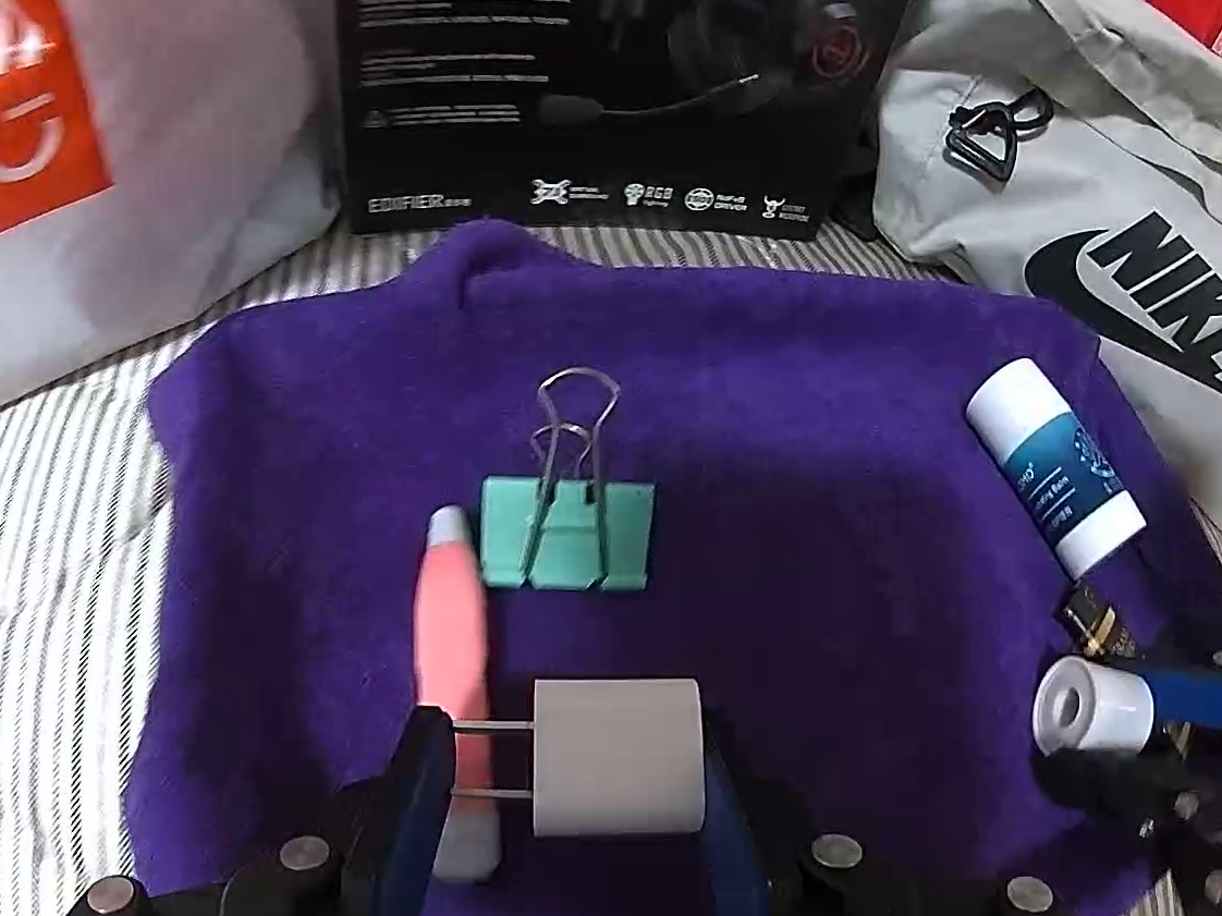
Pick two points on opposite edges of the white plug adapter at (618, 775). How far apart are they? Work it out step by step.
Physical span ~ 2.6 cm
Opposite edges: (618, 680), (619, 836)
Apparent span = sqrt((619 - 618)**2 + (836 - 680)**2) = 156 px
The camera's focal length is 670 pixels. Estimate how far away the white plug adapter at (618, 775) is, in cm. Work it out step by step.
Depth = focal length * physical span / apparent span = 670 * 2.6 / 156 = 11.2 cm
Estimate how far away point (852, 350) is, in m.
0.215
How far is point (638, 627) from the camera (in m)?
0.168
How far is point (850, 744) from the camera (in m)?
0.158
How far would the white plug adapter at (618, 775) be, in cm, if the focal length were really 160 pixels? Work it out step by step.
Depth = focal length * physical span / apparent span = 160 * 2.6 / 156 = 2.7 cm
